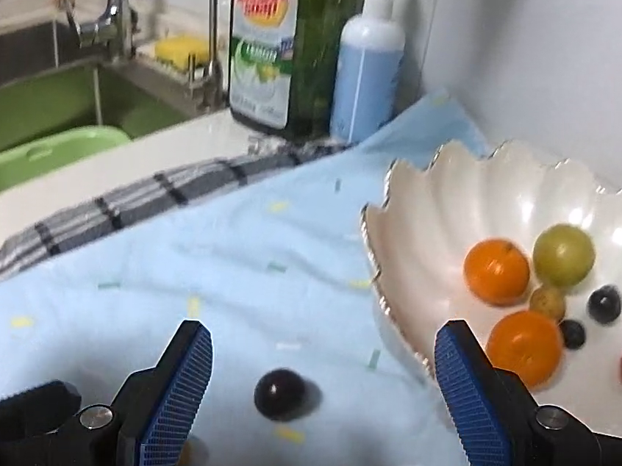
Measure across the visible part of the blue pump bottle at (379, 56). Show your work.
Real size ≈ 5.8 cm
Endpoints: (339, 51), (402, 59)
Size in pixels = √((402 - 339)² + (59 - 51)²) = 64 px
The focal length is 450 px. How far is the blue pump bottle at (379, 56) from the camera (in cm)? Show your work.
Distance = focal length · real size / size in pixels = 450 · 5.8 / 64 = 40.8 cm
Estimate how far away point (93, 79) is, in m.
0.68
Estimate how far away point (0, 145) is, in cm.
59.6
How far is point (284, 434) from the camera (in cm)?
20.6
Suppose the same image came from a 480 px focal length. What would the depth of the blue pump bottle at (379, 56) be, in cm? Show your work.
Distance = focal length · real size / size in pixels = 480 · 5.8 / 64 = 43.5 cm
